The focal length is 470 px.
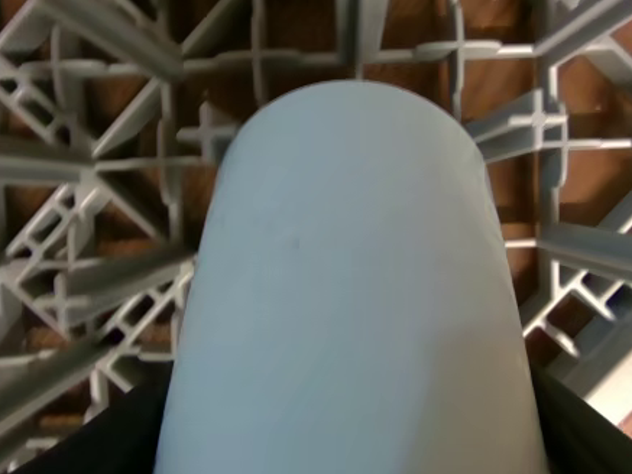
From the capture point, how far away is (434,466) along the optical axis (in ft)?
0.206

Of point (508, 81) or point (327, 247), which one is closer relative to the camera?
point (327, 247)

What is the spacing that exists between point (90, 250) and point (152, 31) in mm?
90

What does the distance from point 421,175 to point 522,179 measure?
0.411 ft

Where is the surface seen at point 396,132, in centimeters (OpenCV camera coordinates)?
(1.5, -2.0, 8.8)

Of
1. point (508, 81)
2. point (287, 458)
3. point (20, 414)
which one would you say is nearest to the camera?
point (287, 458)

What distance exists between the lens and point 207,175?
0.194m

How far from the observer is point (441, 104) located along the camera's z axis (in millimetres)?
188

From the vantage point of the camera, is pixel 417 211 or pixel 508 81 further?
pixel 508 81

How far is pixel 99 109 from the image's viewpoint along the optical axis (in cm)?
19.5

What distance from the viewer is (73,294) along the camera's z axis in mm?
115

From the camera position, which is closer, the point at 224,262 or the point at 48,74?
the point at 224,262

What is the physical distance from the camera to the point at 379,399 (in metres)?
0.065

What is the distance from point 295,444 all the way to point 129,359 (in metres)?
0.153

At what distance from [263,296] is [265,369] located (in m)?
0.011

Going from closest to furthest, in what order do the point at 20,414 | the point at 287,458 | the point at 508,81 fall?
the point at 287,458 → the point at 20,414 → the point at 508,81

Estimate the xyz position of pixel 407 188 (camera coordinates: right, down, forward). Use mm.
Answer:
(16, -9, 82)

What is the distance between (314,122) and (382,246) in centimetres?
3.0

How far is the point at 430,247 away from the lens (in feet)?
0.253

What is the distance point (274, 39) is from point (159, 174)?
7.1cm

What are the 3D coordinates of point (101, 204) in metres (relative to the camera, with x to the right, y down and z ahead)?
(-0.087, -0.013, 0.196)

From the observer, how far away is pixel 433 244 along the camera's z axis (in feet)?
0.255

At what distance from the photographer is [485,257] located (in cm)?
8.3
